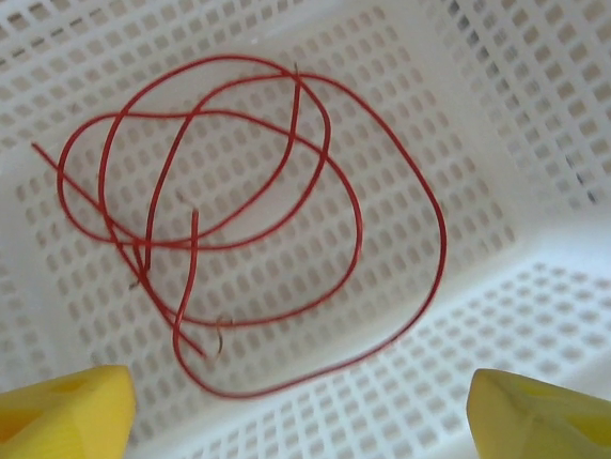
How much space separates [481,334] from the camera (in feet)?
0.652

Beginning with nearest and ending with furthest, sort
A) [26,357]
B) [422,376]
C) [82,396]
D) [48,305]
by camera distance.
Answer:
[82,396], [422,376], [26,357], [48,305]

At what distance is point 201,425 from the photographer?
0.754 feet

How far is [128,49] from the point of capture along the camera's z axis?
0.225 metres

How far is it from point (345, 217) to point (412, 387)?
102 millimetres

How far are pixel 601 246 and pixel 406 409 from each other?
125 millimetres

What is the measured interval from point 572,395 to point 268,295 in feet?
0.583

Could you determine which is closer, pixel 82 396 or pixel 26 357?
pixel 82 396

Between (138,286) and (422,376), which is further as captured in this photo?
(138,286)

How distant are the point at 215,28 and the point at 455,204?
172mm

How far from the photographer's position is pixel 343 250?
244 mm

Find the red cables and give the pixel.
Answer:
(225, 195)

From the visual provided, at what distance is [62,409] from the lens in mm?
69

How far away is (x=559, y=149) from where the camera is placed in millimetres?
215

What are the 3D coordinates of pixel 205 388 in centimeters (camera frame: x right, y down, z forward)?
(-5.6, 8.9, 23.2)

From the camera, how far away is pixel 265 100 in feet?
0.837

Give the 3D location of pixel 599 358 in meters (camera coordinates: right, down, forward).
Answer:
(0.105, 0.046, 0.150)

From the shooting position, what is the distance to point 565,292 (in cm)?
19.6
